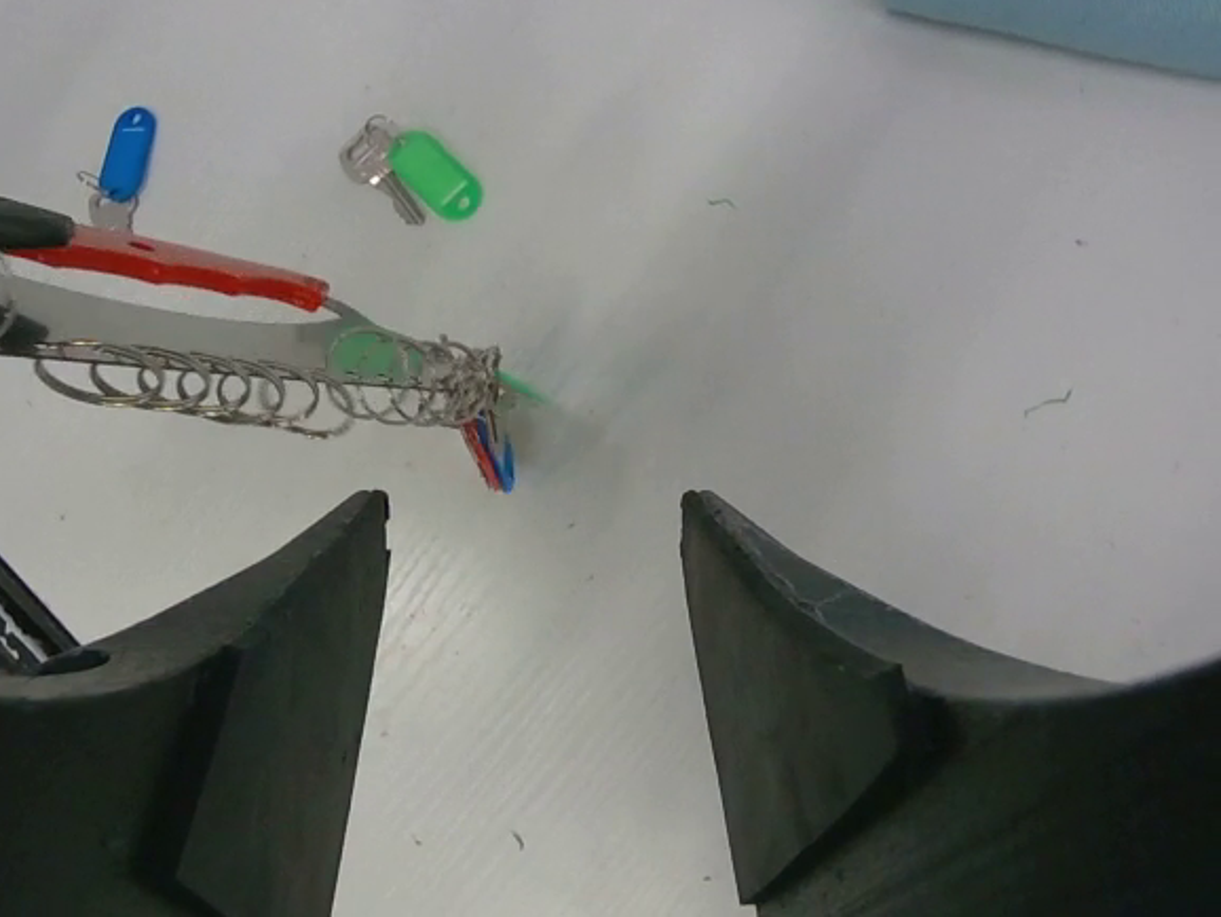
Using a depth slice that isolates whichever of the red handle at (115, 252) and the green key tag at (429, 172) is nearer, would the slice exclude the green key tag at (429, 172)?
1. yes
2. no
1

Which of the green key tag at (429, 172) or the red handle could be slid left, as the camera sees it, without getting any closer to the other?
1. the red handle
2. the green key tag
1

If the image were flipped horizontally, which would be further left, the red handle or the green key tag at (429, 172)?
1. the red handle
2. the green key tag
2

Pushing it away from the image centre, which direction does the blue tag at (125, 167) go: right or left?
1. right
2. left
2

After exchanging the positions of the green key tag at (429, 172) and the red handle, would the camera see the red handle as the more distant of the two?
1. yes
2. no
1

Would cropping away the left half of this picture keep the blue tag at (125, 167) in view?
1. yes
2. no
2

